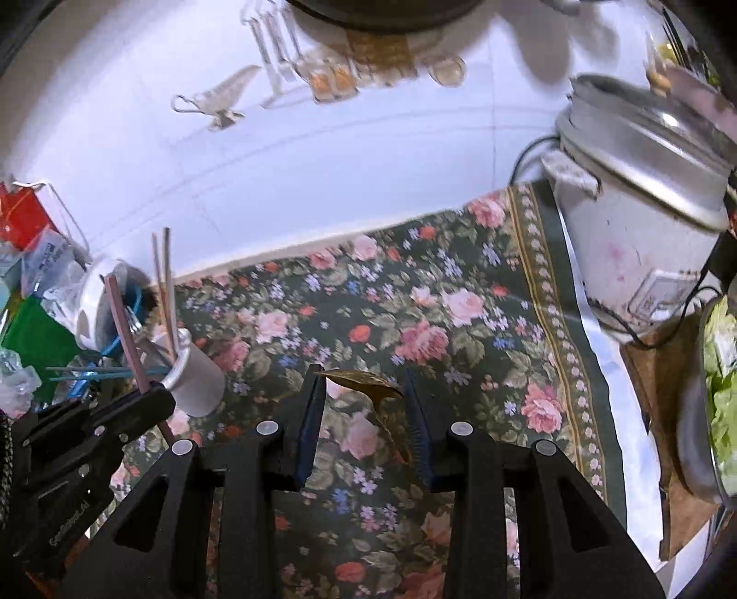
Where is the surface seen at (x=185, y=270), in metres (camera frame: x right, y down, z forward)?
(-0.341, -0.067, 0.479)

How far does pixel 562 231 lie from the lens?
254 millimetres

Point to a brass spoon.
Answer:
(369, 383)

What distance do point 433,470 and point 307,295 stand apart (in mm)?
368

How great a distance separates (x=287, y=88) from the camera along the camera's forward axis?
0.26 metres

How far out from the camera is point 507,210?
11.85 inches

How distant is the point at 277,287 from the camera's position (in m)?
0.43

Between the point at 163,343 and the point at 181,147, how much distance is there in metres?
0.27

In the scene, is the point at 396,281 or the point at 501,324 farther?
the point at 396,281

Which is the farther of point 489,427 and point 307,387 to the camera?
point 489,427

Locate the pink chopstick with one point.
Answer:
(125, 332)

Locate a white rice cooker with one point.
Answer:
(645, 221)

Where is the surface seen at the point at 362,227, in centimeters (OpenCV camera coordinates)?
(0.4, -11.8, 42.2)

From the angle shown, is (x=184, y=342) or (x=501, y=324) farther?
(x=501, y=324)

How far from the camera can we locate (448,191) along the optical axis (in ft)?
1.25

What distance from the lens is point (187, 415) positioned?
1.065 feet

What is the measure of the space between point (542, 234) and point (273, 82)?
1.199 ft

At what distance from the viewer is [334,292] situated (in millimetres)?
407

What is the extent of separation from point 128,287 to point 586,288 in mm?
818

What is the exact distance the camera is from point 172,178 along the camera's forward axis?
0.34 m
